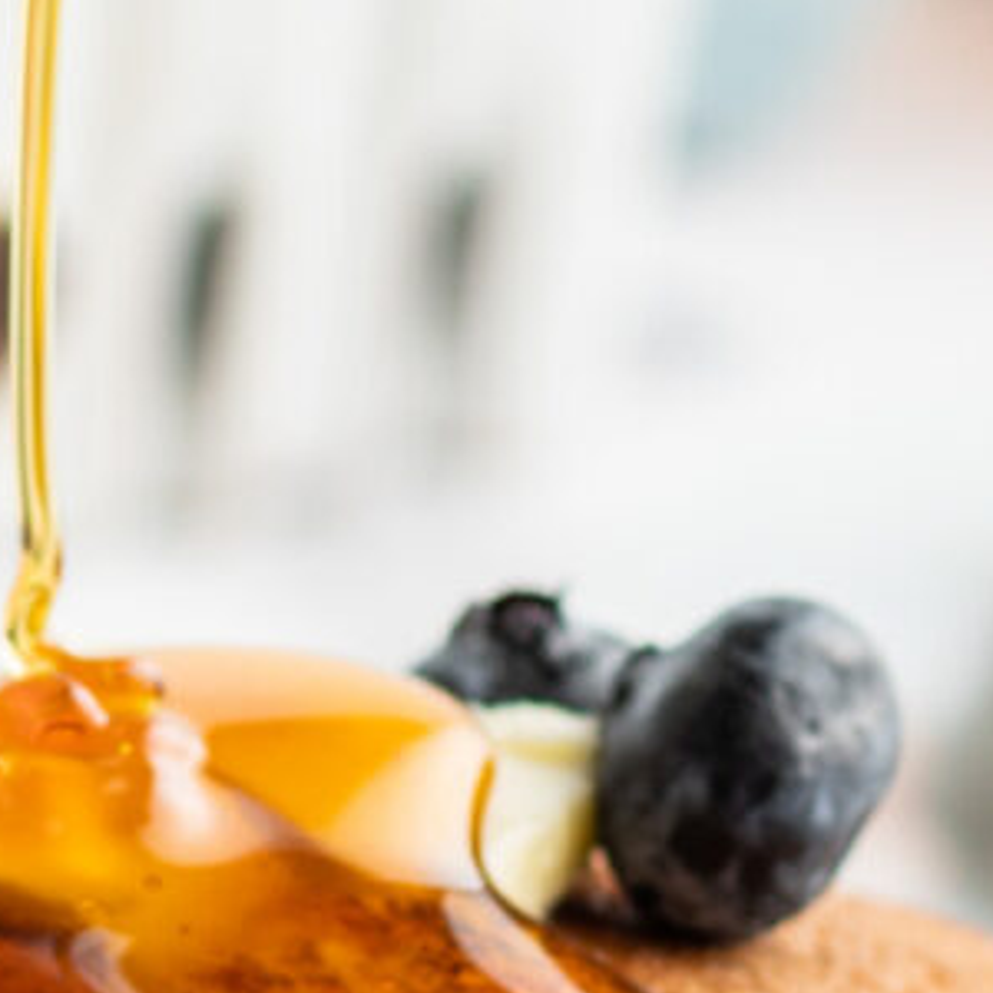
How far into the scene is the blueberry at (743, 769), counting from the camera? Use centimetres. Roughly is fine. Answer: about 29 cm
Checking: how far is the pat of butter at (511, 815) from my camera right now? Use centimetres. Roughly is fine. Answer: about 29 cm
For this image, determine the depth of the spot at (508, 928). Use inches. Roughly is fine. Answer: about 11 in
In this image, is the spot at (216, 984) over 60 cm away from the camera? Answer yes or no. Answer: no
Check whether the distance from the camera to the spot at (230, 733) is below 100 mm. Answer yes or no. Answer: no
